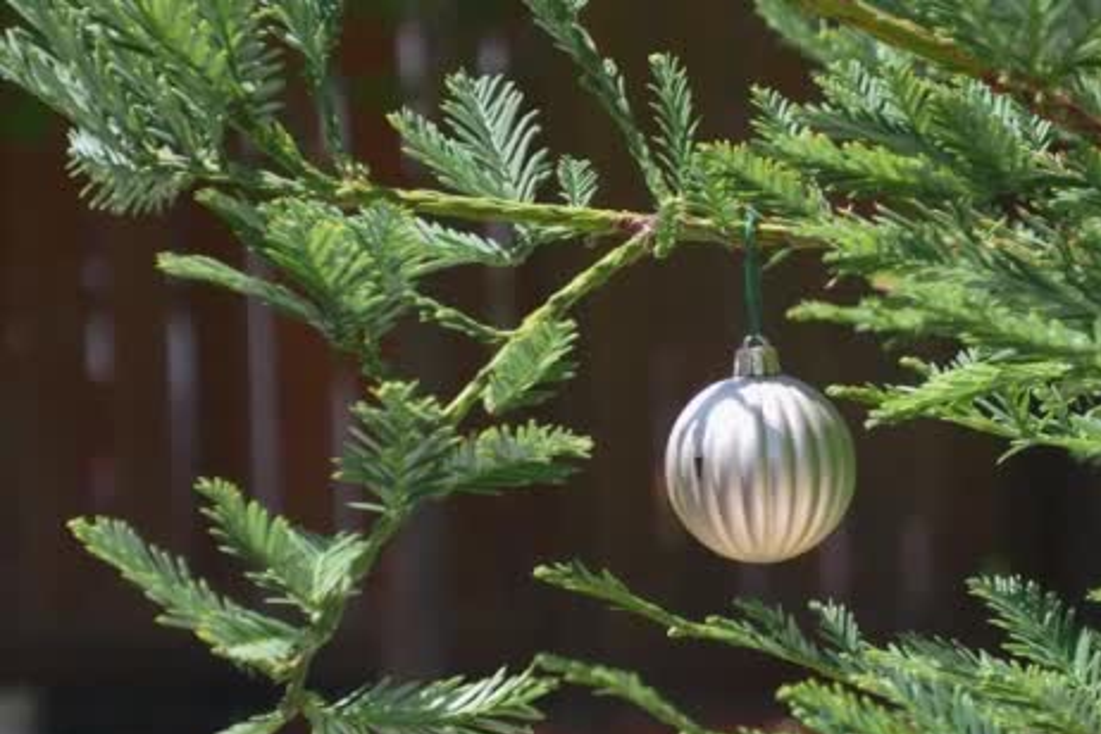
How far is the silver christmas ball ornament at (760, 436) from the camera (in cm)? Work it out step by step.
Edges: (691, 399), (828, 537)
True span ≈ 6.2 cm
Span in the image = √((828 − 691)² + (537 − 399)²) = 194 px
Focal length ≈ 7930 px
Distance = focal length × true span / span in the image = 7930 × 6.2 / 194 = 253.4 cm
